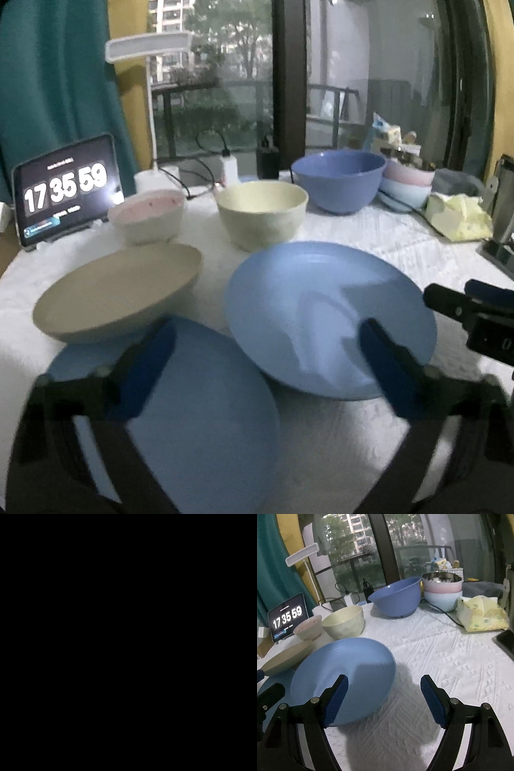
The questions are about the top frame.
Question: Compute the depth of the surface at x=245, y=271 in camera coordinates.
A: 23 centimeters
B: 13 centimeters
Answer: A

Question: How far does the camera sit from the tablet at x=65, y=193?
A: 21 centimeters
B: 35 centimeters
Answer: B

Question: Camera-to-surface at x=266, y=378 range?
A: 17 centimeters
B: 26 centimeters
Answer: A

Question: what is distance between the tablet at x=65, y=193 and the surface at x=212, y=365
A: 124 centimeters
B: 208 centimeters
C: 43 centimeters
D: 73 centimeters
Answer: C

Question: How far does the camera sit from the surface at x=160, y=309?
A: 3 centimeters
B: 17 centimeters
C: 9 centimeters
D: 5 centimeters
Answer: B

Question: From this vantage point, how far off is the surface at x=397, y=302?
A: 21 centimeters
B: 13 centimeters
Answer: A

